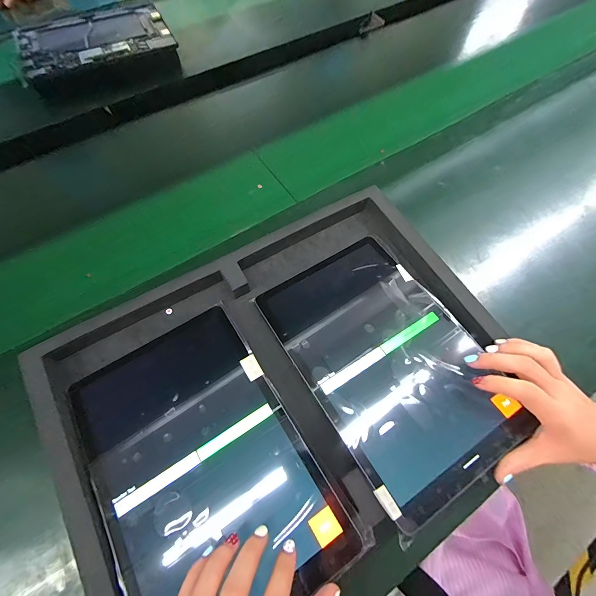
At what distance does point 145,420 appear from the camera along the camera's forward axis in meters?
0.28

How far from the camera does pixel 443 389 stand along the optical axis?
0.29 metres

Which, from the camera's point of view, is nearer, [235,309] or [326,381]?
[326,381]

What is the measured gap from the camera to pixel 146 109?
49.7 centimetres

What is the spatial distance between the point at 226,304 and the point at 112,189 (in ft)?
0.94

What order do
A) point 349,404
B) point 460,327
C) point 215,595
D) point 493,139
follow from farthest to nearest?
point 493,139
point 460,327
point 349,404
point 215,595

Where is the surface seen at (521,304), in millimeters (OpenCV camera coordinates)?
(278, 8, 384)

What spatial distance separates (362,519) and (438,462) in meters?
0.08

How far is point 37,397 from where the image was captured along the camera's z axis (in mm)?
274

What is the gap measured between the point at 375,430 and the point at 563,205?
0.44 m

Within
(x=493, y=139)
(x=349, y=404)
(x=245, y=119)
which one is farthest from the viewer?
(x=245, y=119)

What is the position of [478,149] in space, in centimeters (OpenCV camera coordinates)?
(28.5, -23.5, 49.0)

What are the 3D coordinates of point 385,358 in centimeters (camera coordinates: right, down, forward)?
(8.8, 6.1, 31.0)

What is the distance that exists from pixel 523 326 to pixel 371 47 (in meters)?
0.62

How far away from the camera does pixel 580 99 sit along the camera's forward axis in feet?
1.76

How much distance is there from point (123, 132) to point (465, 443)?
1.974ft

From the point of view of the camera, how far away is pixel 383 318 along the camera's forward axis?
33.1 centimetres

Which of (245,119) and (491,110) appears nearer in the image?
(491,110)

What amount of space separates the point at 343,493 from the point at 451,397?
13.1 centimetres

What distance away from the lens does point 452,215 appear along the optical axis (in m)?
0.44

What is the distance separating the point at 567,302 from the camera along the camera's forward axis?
387mm

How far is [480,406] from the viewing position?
28.7 cm

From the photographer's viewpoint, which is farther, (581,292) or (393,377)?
(581,292)
